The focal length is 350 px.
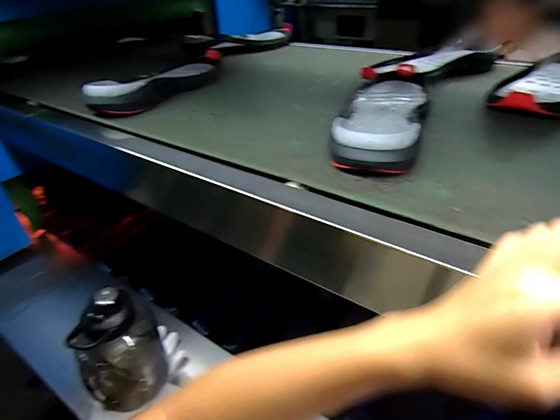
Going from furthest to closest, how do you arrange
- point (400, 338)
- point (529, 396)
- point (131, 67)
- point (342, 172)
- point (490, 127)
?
point (131, 67) > point (490, 127) > point (342, 172) > point (400, 338) > point (529, 396)

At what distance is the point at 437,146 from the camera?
1.615ft

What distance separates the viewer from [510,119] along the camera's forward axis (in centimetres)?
58.2

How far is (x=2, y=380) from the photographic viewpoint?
0.970 meters

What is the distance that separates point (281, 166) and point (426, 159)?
0.615ft

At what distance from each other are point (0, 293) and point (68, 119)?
47.5cm

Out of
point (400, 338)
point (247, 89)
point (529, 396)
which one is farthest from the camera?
point (247, 89)

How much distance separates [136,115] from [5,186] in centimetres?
50.7

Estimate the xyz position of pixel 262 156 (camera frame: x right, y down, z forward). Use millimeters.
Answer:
(-23, -71, 463)

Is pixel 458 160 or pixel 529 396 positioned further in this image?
pixel 458 160

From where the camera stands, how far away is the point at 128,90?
23.46 inches

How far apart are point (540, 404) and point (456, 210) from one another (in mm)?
221

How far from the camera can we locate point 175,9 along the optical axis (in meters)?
1.063

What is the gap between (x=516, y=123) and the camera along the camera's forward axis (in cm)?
57.4

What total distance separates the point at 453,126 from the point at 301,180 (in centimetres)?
31.2

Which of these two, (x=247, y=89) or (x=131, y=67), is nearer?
(x=247, y=89)

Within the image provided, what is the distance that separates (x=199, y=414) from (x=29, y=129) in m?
0.643

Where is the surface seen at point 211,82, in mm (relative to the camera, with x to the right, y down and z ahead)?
(-140, -261, 714)

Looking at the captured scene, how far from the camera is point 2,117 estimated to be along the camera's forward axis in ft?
2.006

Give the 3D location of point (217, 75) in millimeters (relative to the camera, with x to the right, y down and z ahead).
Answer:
(-131, -282, 731)

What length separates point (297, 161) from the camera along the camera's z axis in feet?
1.537

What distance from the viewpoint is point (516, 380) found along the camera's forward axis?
0.602ft

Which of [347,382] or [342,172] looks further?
[342,172]
